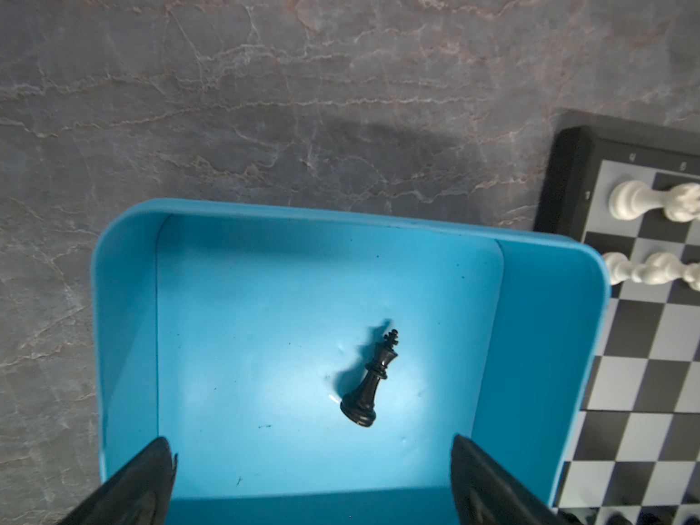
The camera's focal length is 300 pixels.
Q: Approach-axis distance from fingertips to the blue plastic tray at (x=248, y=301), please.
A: 72mm.
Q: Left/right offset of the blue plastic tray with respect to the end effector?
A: 31mm left.
